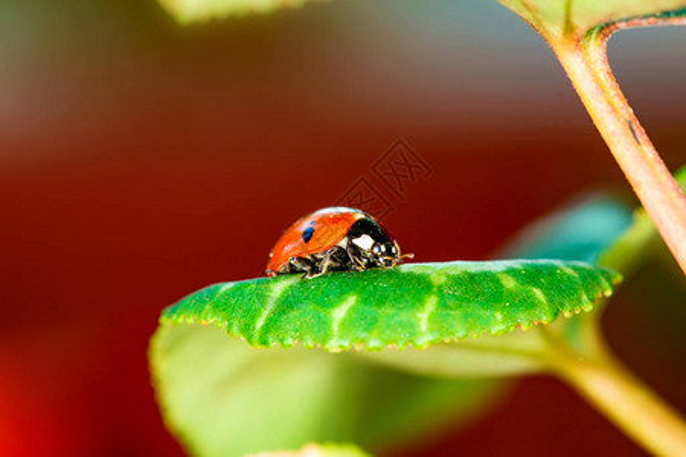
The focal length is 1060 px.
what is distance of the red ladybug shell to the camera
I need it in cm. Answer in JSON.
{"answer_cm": 5.9}
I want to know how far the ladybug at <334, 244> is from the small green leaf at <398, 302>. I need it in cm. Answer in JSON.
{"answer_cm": 1.0}
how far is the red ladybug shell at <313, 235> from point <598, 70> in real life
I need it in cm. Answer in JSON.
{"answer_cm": 1.8}
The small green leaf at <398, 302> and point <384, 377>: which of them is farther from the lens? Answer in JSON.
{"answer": "point <384, 377>"}
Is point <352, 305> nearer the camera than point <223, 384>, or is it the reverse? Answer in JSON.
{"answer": "point <352, 305>"}
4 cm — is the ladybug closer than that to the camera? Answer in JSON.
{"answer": false}
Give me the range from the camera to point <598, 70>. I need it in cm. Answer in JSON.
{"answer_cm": 5.0}
